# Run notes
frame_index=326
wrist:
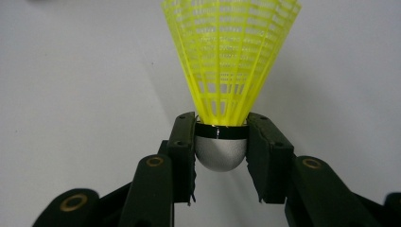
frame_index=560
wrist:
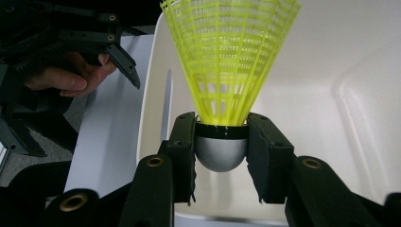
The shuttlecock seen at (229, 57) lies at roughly 2.8 inches from the camera.
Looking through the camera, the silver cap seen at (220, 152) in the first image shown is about 3.1 inches away.
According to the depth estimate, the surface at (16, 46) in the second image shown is 6.6 inches from the camera.
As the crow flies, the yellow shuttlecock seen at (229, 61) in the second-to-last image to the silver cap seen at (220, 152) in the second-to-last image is 1.3 inches.
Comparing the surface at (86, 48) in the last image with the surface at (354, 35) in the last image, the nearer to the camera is the surface at (86, 48) in the last image.
